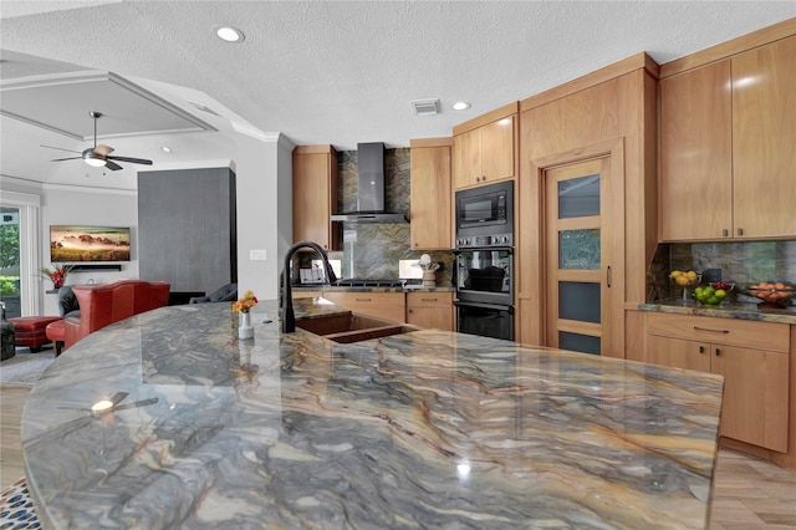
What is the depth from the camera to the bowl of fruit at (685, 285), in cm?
249.7
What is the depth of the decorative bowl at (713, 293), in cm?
231.1
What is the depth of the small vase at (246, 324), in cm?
149.9
